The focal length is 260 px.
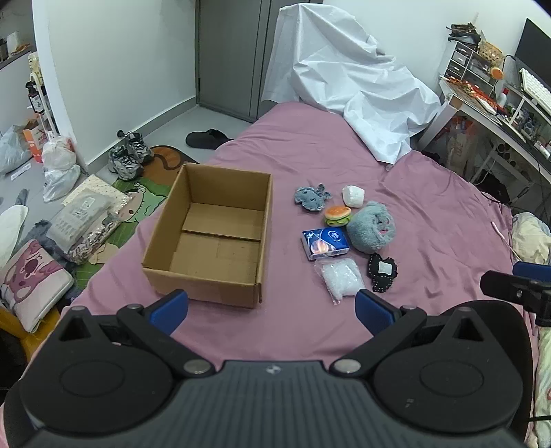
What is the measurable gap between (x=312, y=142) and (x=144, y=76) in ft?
3.67

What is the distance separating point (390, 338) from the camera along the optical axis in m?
0.07

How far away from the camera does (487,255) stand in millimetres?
472

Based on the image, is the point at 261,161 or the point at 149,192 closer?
the point at 261,161

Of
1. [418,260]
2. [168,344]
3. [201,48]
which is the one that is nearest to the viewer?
[168,344]

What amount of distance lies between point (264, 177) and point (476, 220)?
592mm

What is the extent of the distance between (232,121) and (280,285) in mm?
1374

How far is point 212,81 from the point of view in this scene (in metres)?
1.43

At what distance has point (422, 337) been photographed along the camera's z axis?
78 millimetres

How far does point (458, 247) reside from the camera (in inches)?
18.32

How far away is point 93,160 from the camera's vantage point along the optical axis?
1067mm

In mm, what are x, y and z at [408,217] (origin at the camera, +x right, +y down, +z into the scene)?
(298, -27, 503)

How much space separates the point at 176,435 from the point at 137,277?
0.39m

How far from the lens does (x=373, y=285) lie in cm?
39.6

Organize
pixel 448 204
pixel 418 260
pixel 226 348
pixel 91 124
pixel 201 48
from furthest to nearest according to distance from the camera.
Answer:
1. pixel 201 48
2. pixel 91 124
3. pixel 448 204
4. pixel 418 260
5. pixel 226 348

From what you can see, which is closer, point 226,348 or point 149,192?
point 226,348

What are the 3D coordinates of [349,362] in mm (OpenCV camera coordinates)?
(21, 36, 61)

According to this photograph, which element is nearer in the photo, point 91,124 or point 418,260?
point 418,260

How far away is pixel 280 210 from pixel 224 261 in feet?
0.49

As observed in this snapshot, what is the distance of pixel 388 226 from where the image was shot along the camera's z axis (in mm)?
408

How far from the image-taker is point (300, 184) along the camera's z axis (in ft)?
1.71

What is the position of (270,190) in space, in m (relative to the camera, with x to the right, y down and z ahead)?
(-0.003, -0.060, 0.382)

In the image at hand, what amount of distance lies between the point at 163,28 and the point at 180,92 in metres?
0.48
